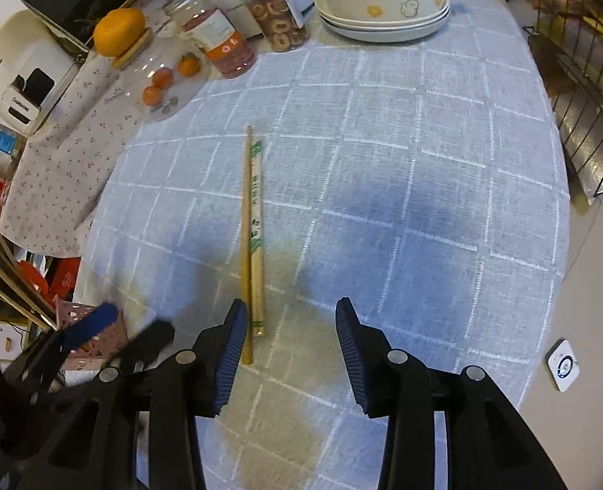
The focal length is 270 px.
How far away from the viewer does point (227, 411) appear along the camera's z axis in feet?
0.679

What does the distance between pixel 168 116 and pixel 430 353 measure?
17.59 inches

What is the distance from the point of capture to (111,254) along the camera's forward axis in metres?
0.316

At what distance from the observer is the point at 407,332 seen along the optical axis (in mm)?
175

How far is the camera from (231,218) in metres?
0.251

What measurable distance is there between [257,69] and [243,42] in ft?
0.146

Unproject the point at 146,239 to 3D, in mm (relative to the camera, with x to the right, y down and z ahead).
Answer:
(-191, -6, 291)

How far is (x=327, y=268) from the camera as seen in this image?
208 mm

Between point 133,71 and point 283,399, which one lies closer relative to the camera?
point 283,399

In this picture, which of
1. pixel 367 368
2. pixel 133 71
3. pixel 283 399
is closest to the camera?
pixel 367 368

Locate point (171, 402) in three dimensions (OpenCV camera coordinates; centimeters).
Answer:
(-3.5, 4.3, 5.7)

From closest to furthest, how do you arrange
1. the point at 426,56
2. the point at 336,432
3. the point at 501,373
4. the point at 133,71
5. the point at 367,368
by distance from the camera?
the point at 367,368 < the point at 501,373 < the point at 336,432 < the point at 426,56 < the point at 133,71

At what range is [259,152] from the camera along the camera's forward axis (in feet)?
0.846

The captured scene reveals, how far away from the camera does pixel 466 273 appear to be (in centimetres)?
16.9

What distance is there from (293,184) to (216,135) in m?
0.132

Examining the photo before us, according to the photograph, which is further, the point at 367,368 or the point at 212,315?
the point at 212,315

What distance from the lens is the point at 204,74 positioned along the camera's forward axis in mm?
340

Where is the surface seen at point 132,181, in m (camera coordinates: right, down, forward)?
(-0.254, -0.095, 0.337)

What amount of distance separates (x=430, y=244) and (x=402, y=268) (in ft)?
0.092

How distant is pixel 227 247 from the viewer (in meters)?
0.245

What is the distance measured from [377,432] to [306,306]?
0.119 metres

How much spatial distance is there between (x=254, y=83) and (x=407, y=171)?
22.2 cm

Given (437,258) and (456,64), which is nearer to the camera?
(437,258)
